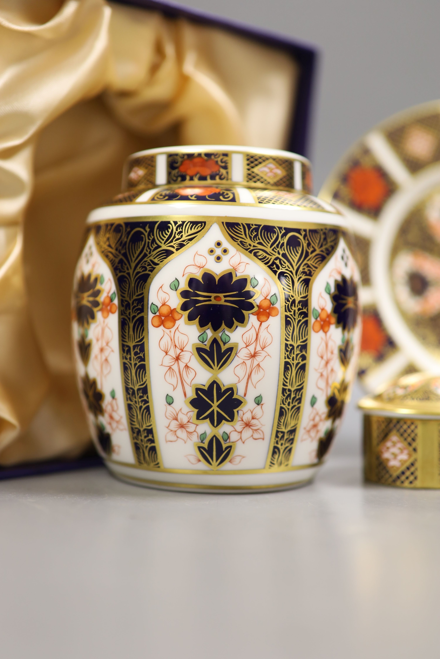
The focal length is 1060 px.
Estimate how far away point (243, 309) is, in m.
0.323
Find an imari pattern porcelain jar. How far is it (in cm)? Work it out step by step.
Pixel: (215, 320)
Opposite edges: (212, 489), (218, 146)
Size in the image = sqrt((218 - 212)^2 + (489 - 146)^2) = 343 px
Real size ≈ 10.8 cm
Depth = focal length * real size / size in the image = 1060 * 10.8 / 343 = 33.4 cm
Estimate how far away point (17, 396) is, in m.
0.364
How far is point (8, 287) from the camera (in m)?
0.356
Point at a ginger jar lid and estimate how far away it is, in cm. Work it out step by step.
Pixel: (218, 167)
Opposite edges: (124, 167), (310, 170)
Size in the image = sqrt((310 - 124)^2 + (170 - 167)^2) = 186 px
Real size ≈ 6.1 cm
Depth = focal length * real size / size in the image = 1060 * 6.1 / 186 = 34.8 cm
